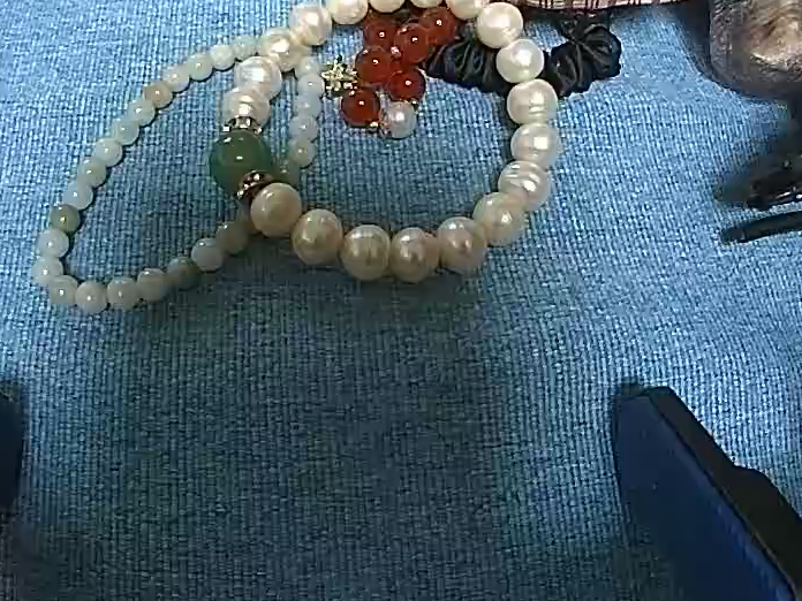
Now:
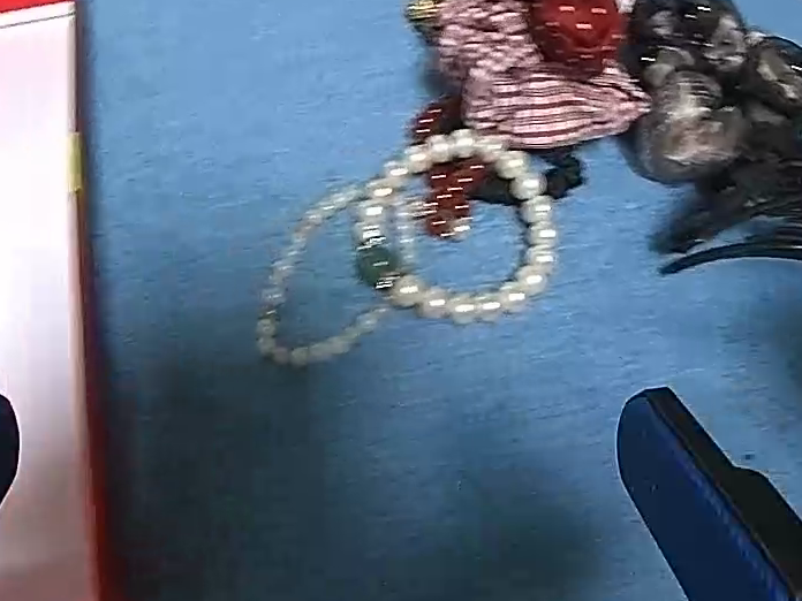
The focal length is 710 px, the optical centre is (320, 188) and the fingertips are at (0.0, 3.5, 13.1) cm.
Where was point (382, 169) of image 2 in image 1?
[291, 14]
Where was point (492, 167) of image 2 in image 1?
[468, 26]
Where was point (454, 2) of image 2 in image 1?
out of view
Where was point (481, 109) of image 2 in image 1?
out of view
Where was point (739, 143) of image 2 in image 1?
out of view
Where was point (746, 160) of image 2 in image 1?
out of view
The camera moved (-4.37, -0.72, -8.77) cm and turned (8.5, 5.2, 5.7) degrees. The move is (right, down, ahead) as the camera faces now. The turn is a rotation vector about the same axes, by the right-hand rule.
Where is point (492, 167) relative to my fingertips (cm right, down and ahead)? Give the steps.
Match in image 1: (468, 26)
Lens distortion: small
Without the rotation = (468, 26) rotated by (-8.5, -5.2, -5.7) degrees = (388, 125)
Disparity in x = 388 - 492 = -104 px
Pixels from centre = 388 - 320 = 68 px
Depth = (focal length * move right - pixels from centre * move ahead) / disparity = (710 * (-4.37) - 68 * (-8.77)) / (-104) = (-3102.7 - (-596.36)) / (-104) = -2506.34 / (-104) = 24.1 cm
Right of the camera = (x - centre x) * depth / focal length = (492 - 320) * 24.1 / 710 = 5.8 cm
Down from the camera = (y - centre y) * depth / focal length = (167 - 188) * 24.1 / 710 = -0.7 cm
From the fingertips = (right, down, depth) - fingertips = (5.8, -0.7, 24.1) - (0.0, 3.5, 13.1) = (5.8, -4.2, 11.0) cm
Between the fingers? no
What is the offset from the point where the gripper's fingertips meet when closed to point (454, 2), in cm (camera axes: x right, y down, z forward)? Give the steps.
Match in image 1: out of view, so can't triangulate
Estimated depth ≈ 27.5 cm
Right of the camera ≈ 5.4 cm
Down from the camera ≈ -7.5 cm
From the fingertips = (right, down, depth) - fingertips = (5.4, -7.5, 27.5) - (0.0, 3.5, 13.1) = (5.4, -11.0, 14.4) cm
Between the fingers? no
